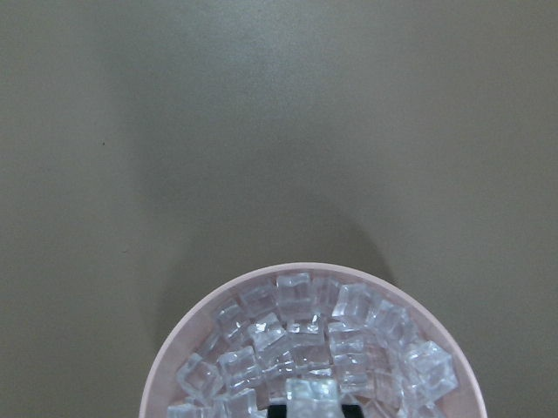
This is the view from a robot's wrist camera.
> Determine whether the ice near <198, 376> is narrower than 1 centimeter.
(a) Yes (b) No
b
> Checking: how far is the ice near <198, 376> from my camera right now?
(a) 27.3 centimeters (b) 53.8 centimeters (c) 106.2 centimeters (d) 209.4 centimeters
a
